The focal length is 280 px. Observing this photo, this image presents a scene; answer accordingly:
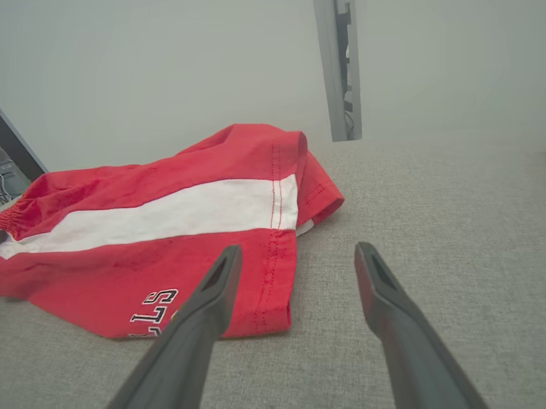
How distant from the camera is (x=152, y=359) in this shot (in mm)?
61

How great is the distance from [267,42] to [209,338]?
63.1cm

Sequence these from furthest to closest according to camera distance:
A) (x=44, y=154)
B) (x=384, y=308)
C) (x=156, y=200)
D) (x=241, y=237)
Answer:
(x=44, y=154) → (x=156, y=200) → (x=241, y=237) → (x=384, y=308)

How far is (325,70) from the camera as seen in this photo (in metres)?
0.594

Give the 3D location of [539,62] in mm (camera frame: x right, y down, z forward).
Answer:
(483, -260, 478)

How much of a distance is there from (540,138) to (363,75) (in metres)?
0.380

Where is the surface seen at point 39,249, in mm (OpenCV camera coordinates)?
(-189, 36, 234)

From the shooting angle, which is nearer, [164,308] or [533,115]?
[164,308]

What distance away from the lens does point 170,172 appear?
23.5 cm

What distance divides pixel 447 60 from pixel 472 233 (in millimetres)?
490

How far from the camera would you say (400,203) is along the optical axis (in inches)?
8.78

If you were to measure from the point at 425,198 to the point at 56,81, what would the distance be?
3.020 feet

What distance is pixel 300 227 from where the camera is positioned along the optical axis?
214mm

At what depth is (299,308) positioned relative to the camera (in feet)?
0.536

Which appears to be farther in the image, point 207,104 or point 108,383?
point 207,104

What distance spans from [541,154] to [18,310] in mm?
476

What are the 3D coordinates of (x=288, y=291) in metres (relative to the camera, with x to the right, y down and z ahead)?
(0.009, 0.048, 0.152)

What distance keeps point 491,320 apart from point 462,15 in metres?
0.567

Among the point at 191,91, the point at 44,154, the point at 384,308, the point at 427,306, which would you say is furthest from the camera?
the point at 44,154

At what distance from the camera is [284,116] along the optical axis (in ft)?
2.191

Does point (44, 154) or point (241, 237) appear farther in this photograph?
point (44, 154)

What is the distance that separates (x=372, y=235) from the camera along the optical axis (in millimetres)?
198

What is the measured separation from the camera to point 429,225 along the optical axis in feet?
0.634
